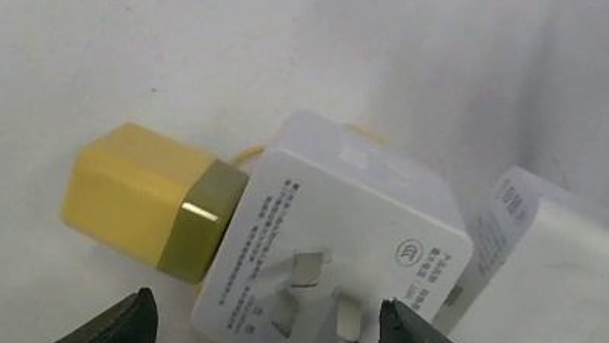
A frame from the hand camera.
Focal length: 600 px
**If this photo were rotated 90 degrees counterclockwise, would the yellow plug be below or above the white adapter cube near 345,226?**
below

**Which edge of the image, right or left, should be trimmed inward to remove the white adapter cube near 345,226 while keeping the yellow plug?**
right

